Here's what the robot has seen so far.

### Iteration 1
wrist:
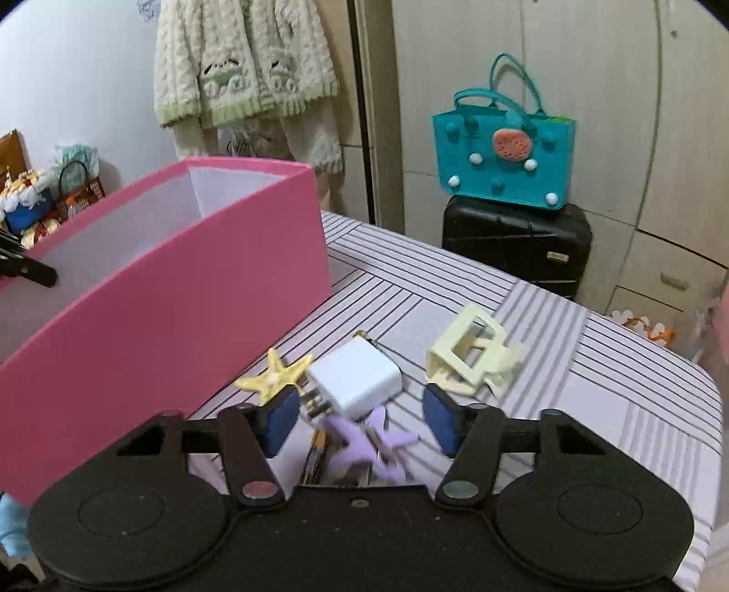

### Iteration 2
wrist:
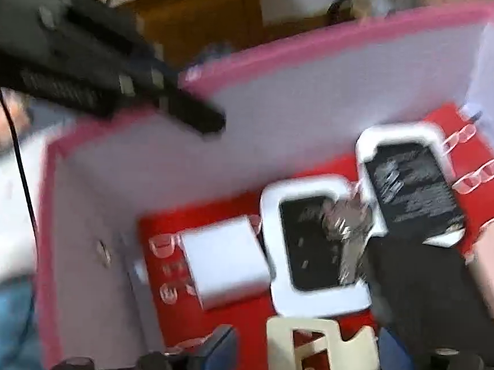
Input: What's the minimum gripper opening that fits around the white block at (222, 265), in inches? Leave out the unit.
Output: 1.7
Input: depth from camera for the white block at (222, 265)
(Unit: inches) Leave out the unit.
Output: 9.4
